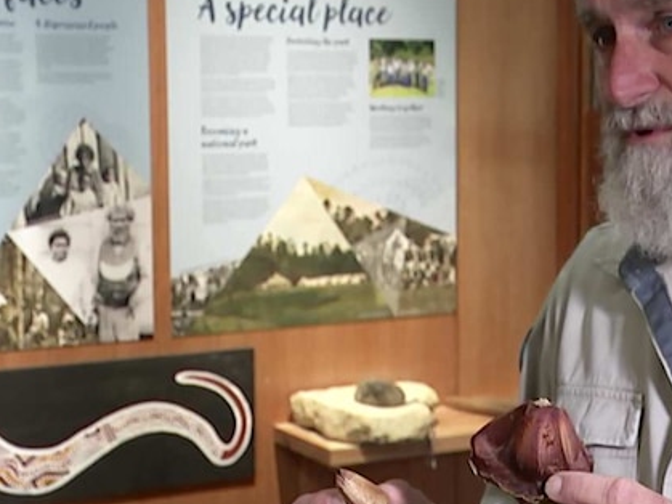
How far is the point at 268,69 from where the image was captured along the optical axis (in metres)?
2.64

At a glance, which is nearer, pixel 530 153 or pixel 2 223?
pixel 2 223

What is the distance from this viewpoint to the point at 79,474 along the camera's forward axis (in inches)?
99.1

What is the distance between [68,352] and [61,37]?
0.57 meters

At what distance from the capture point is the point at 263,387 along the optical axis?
268 cm

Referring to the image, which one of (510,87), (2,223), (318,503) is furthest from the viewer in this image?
(510,87)

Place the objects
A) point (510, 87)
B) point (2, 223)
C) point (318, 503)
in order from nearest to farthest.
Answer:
point (318, 503) < point (2, 223) < point (510, 87)

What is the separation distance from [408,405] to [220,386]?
37cm

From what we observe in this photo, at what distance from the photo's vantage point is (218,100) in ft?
8.53

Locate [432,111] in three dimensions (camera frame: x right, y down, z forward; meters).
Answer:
(0.20, -0.29, 2.80)

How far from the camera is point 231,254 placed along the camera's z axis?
2.64 meters

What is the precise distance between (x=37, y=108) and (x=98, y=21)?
0.19 meters

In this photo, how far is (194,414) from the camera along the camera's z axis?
8.56ft

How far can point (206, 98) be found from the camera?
102 inches

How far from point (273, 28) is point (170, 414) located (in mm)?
773

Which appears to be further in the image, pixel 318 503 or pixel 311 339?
pixel 311 339

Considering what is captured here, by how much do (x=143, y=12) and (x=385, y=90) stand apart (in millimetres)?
523

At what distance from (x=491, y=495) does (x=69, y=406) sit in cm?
120

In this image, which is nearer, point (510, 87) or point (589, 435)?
point (589, 435)

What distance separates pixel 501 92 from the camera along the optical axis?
2.87m

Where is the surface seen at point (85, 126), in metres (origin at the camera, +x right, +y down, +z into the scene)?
(-0.45, -0.23, 2.49)

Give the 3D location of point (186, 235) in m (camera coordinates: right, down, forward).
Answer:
(-0.28, -0.03, 2.59)

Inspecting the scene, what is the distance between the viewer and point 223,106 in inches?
103
